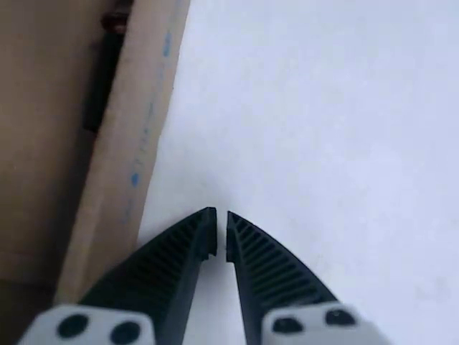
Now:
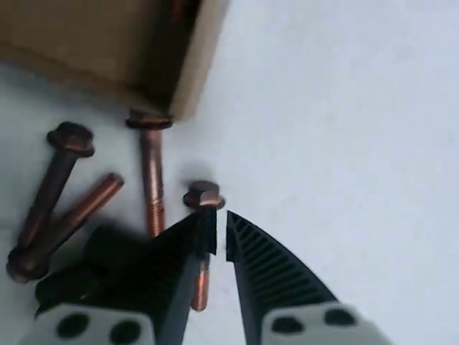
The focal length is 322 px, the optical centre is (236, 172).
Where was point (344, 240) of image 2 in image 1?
out of view
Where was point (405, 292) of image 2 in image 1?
out of view
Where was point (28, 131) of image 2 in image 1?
out of view
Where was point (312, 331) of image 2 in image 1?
on the gripper
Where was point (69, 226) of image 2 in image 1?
out of view
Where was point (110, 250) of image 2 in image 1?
out of view
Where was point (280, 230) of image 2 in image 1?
out of view
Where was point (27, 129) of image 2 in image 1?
out of view
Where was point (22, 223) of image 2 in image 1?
out of view
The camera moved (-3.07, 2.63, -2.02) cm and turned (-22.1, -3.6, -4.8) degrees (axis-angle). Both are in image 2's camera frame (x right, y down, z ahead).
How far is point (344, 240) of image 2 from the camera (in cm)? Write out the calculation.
Same point in image 1: out of view, so can't triangulate
Depth ≈ 17.2 cm
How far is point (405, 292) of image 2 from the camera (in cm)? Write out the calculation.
Same point in image 1: out of view, so can't triangulate
Depth ≈ 18.0 cm
